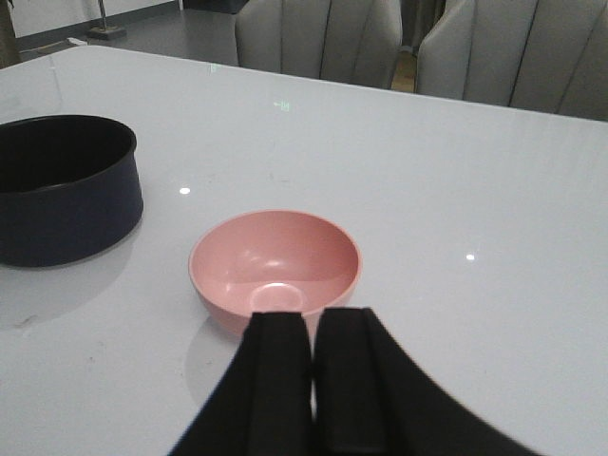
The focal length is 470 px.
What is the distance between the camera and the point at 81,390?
33.2 centimetres

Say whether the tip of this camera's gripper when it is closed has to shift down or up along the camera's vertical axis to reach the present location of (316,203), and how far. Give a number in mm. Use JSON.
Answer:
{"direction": "up", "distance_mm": 47}

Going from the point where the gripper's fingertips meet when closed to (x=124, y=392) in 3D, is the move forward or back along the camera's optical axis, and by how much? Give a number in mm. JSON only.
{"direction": "forward", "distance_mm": 215}

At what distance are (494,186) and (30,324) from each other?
20.25 inches

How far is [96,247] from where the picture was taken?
1.484ft

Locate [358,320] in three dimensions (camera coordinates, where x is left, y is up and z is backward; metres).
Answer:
(-0.013, -0.023, -0.105)

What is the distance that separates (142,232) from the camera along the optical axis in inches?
19.17

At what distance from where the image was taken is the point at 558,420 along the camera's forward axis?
1.055 feet

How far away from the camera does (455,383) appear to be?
0.344 meters

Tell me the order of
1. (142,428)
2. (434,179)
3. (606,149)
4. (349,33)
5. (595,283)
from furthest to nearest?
(349,33) > (606,149) > (434,179) > (595,283) > (142,428)

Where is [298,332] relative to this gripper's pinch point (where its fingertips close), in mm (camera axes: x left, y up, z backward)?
(4, 8, 19)

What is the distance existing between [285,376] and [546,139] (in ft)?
2.395

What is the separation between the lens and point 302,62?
4.505 ft

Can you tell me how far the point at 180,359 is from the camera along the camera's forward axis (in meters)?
0.356

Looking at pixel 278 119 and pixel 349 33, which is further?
pixel 349 33

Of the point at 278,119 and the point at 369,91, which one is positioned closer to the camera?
the point at 278,119

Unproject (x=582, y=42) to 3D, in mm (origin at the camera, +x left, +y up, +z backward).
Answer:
(-630, 390, -1054)

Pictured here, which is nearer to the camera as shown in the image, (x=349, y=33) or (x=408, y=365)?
(x=408, y=365)

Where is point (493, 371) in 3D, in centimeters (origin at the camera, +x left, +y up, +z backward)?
(-14.4, -11.6, -35.4)

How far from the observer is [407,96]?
0.844 metres

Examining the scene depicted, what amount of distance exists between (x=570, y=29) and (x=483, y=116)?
0.505 meters

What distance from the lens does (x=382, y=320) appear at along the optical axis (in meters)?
0.393

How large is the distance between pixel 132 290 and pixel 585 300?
1.321 feet

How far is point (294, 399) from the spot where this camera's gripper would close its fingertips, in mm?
38

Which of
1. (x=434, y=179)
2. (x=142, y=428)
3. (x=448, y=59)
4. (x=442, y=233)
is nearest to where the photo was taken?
(x=142, y=428)

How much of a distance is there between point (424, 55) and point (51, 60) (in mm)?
826
